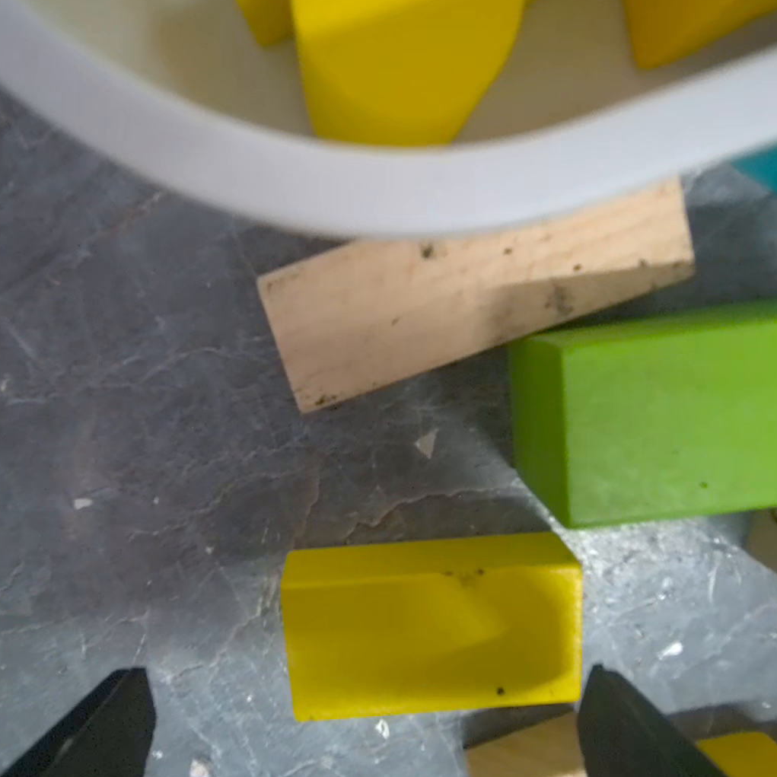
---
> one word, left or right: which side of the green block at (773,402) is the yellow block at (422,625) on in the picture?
left
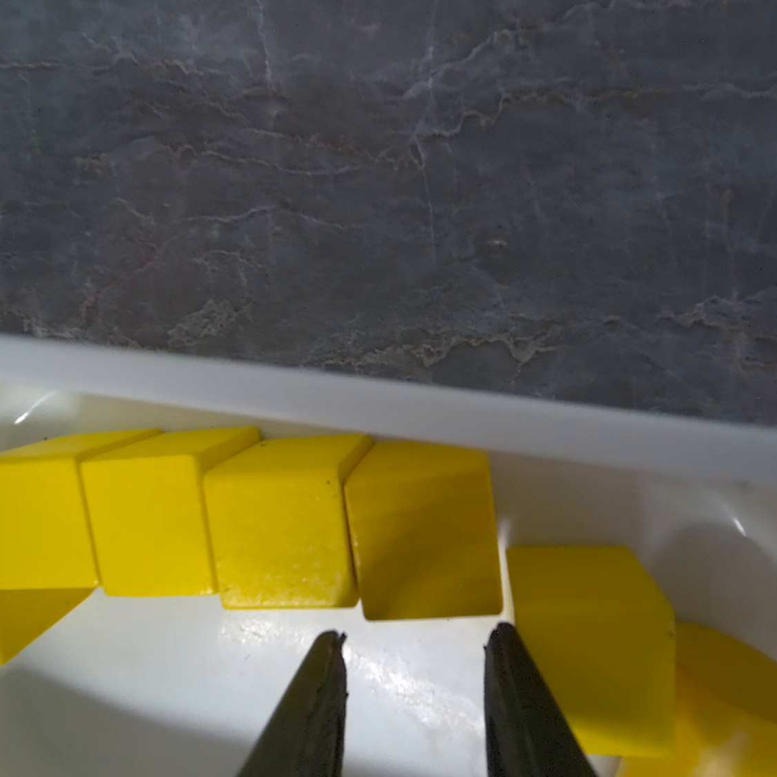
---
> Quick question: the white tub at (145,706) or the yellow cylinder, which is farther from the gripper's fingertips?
white tub
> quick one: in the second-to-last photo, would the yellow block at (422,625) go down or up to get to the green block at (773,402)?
up
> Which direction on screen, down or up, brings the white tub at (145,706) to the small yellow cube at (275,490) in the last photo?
up
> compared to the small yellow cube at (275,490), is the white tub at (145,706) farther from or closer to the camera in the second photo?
farther
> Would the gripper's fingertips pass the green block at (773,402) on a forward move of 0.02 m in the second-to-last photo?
yes
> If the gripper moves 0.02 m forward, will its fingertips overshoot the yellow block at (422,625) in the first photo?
yes
